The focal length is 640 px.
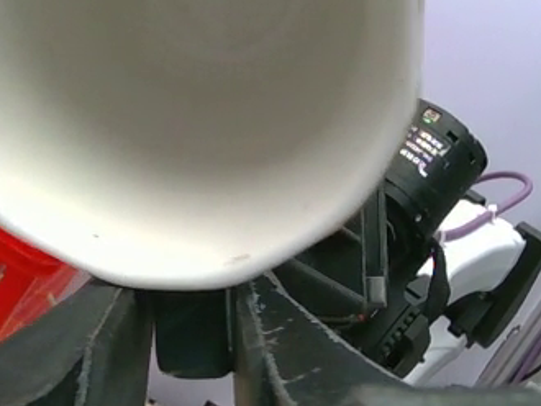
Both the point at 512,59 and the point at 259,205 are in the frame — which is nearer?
the point at 259,205

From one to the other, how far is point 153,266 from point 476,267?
426mm

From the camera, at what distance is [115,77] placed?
0.398 feet

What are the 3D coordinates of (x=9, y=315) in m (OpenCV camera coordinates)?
(-0.213, 0.091, 0.515)

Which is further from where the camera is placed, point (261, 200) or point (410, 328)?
point (410, 328)

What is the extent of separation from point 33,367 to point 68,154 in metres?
0.047

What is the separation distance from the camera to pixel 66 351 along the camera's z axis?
84mm

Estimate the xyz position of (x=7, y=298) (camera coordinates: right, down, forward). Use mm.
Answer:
(-212, 77, 507)

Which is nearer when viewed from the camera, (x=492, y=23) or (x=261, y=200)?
(x=261, y=200)

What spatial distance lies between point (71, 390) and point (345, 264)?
0.464 feet

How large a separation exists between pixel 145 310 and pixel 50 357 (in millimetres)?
45

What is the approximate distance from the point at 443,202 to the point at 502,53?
50.4 centimetres

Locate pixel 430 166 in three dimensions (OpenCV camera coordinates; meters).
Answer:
(0.075, -0.018, 0.308)

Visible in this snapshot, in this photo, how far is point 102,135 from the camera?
0.118 meters

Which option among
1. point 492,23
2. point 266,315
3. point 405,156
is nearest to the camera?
point 266,315

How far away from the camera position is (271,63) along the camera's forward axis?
0.121 m

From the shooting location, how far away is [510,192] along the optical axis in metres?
0.790

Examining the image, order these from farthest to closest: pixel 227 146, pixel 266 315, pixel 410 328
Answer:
pixel 410 328, pixel 227 146, pixel 266 315

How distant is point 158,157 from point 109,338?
0.126 ft

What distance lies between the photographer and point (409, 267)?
344mm

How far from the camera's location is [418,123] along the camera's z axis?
314mm

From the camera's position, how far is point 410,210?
1.006ft

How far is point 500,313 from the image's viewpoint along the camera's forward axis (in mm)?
558
